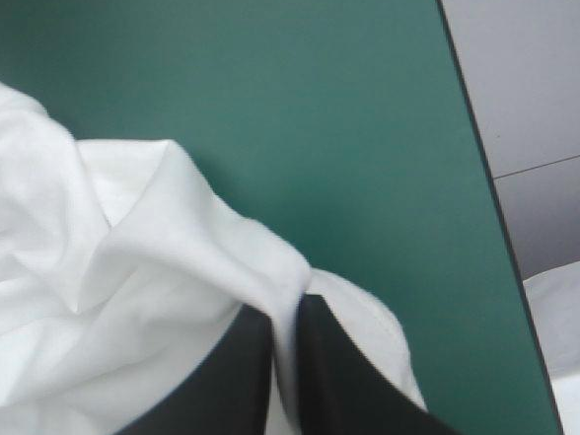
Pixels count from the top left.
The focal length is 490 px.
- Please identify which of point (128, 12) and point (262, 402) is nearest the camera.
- point (262, 402)
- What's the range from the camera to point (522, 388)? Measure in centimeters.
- 20.3 cm
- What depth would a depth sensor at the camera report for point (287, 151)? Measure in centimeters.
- 20.9 cm
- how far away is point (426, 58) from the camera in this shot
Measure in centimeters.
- 20.5 cm
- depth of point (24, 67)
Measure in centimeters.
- 21.7 cm
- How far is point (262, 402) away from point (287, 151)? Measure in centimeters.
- 13.2 cm
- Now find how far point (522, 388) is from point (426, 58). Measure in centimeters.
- 14.0 cm
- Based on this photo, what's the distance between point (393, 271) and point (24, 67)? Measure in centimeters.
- 18.6 cm
